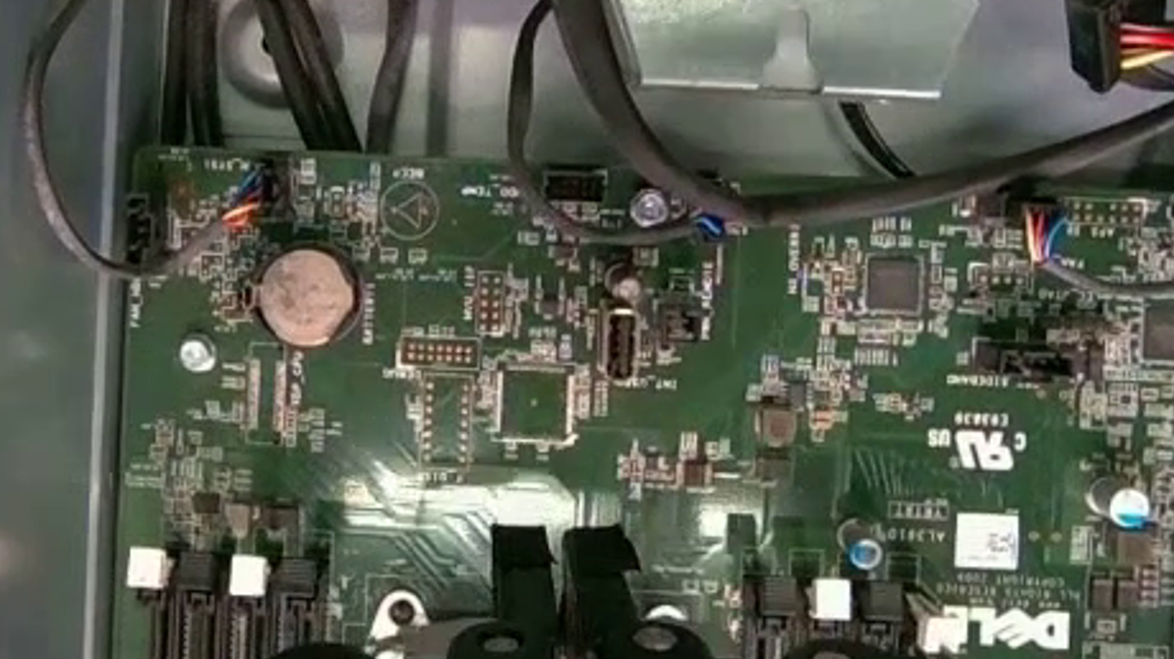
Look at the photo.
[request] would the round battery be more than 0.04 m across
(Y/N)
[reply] N
